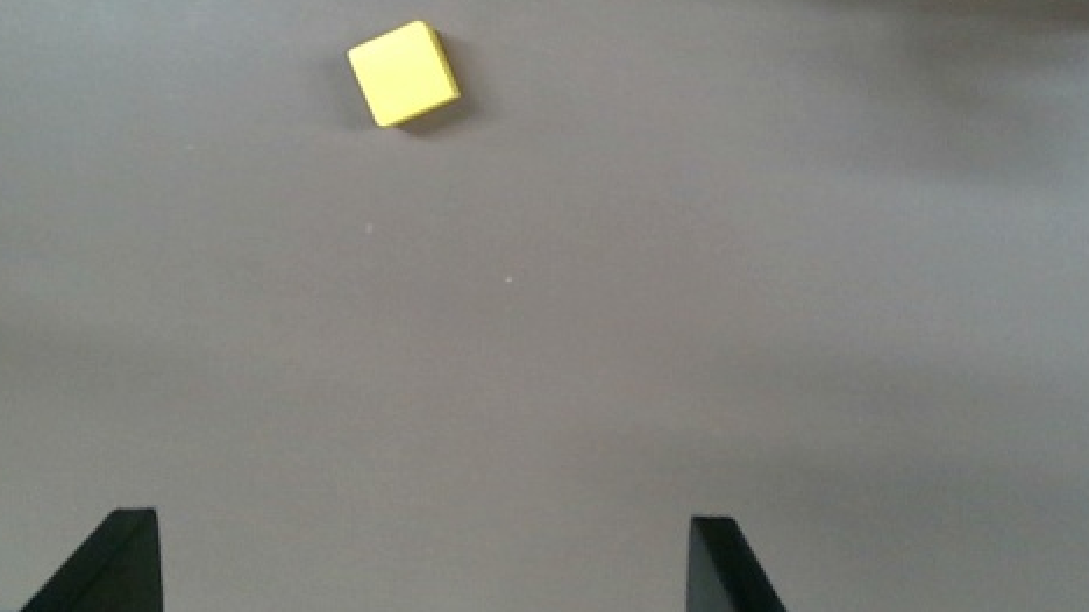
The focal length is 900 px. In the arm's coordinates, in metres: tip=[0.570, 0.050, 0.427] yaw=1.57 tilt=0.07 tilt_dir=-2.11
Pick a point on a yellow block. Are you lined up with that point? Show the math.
Yellow block: at (401, 66)
Spot straight below the gripper: (507, 248)
Gap right in the image ≈ -0.060 m
Gap up in the image ≈ 0.115 m
Image right, in the arm's axes = (cos(yaw), sin(yaw)) = (cos(1.57), sin(1.57)) = (0.001, 1.000)
Image up, in the arm's axes = (-sin(yaw), cos(yaw)) = (-1.000, 0.001)
Move = gap right * image right + gap up * image up = -0.060 * (0.001, 1.000) + 0.115 * (-1.000, 0.001) = (-0.115, -0.060) m
New position = tip + move = (0.570, 0.050) + (-0.115, -0.060) = (0.455, -0.010) m
Distance to move = sqrt((-0.115)^2 + (-0.060)^2) = 0.130 m
Lined up (within 0.02 m)? 0.130 >= 0.02, so no
